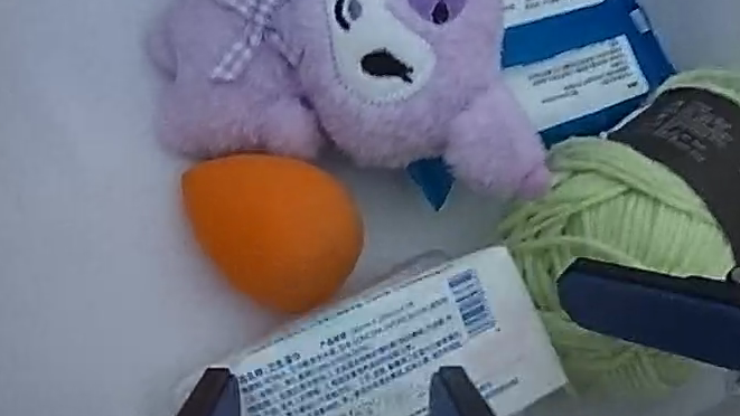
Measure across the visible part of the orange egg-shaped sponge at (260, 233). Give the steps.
Actual size ≈ 3.9 cm
Endpoints: (219, 274), (324, 170)
Size in pixels = √((324 − 219)² + (274 − 170)²) = 148 px
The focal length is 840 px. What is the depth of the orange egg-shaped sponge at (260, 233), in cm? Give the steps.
Distance = focal length × actual size ÷ size in pixels = 840 × 3.9 ÷ 148 = 22.1 cm
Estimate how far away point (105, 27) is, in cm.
24.0
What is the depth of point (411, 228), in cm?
23.7
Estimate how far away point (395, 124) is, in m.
0.206
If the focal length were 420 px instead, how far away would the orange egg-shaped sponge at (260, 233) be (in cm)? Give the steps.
Distance = focal length × actual size ÷ size in pixels = 420 × 3.9 ÷ 148 = 11.1 cm
